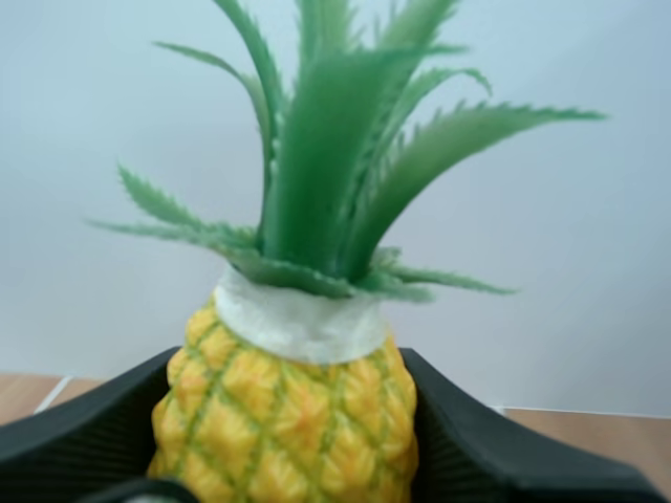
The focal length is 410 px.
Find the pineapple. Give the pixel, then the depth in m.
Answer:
(285,414), 0.076 m

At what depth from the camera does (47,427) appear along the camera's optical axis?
7.1 cm

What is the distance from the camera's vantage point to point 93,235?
448 millimetres

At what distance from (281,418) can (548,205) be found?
36.1 cm

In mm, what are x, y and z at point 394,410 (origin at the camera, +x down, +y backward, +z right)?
(33, -87, 12)

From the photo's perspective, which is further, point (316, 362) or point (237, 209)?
point (237, 209)

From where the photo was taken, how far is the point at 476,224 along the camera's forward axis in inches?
15.18

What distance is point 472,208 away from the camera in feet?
1.233

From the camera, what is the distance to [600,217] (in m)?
0.367

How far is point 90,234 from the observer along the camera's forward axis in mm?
447

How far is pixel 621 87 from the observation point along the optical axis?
1.000 feet

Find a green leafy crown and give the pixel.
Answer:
(324, 157)

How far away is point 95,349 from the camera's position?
55.9 cm

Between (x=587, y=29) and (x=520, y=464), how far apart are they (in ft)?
1.095

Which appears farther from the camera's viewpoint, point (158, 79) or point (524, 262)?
point (524, 262)

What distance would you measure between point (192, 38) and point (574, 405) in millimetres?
587

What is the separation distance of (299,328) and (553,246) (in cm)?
37.5

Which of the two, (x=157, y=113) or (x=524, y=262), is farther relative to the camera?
(x=524, y=262)

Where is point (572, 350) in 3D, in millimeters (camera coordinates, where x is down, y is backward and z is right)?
(109, -463, 270)
